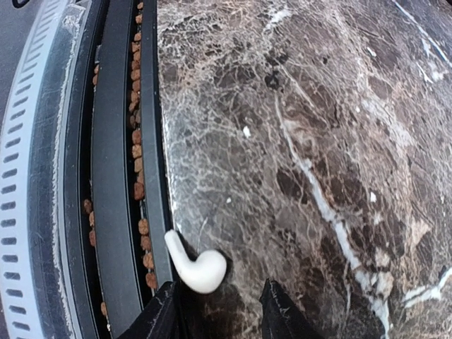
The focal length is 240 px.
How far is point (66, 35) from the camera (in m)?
0.143
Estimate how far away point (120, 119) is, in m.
0.123
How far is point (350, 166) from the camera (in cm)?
10.7
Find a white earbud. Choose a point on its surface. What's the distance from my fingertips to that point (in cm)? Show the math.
Where the fingertips would meet: at (220, 293), depth ≈ 9.4 cm
White earbud: at (203, 275), depth ≈ 9.1 cm
Forward = object depth - fingertip depth = 9.1 - 9.4 = -0.3 cm
Right of the fingertips ≈ -0.7 cm
Down from the fingertips ≈ -1.0 cm
Distance = √(forward² + right² + down²) = √((-0.3)² + (-0.7)² + (-1.0)²) = 1.3 cm
